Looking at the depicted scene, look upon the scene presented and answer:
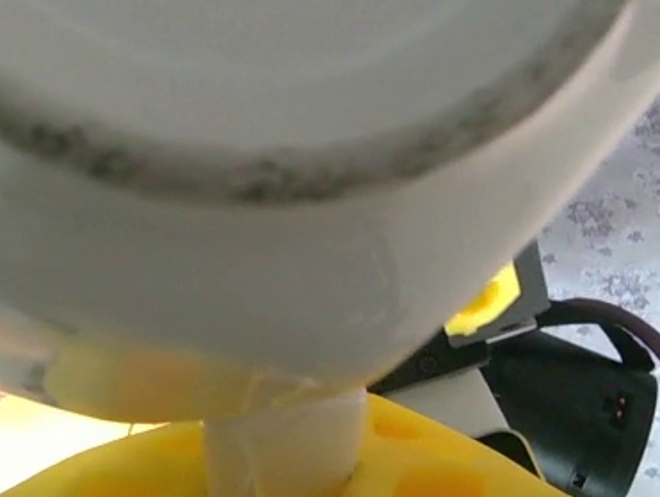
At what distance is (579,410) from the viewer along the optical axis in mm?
264

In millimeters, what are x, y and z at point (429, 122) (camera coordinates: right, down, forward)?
(7, -10, 53)

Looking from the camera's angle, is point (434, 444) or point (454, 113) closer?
point (454, 113)

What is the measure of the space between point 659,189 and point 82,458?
75.5 cm

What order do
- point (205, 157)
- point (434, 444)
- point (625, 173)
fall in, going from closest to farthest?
1. point (205, 157)
2. point (434, 444)
3. point (625, 173)

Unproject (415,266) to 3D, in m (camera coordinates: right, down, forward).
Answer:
(0.007, 0.001, 0.056)

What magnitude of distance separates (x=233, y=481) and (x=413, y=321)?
0.080 ft

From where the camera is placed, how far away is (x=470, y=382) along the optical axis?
26.7 centimetres

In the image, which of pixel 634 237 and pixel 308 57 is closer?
pixel 308 57

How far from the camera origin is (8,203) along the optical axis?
0.155 ft

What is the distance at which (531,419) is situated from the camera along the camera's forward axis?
0.27 meters

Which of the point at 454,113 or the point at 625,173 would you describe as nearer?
the point at 454,113

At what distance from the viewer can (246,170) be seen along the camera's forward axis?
49mm

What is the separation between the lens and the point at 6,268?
49mm

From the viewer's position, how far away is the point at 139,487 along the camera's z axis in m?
0.07

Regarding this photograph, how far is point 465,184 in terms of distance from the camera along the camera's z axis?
0.05 metres

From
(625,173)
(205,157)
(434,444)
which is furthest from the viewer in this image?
(625,173)

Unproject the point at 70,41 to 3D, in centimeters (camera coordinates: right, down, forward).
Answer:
(-1.8, -1.5, 4.7)

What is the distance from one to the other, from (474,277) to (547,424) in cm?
22.4

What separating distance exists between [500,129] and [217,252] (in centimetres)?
2.3

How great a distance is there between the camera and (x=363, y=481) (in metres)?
0.07

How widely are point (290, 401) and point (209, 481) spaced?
0.051 ft
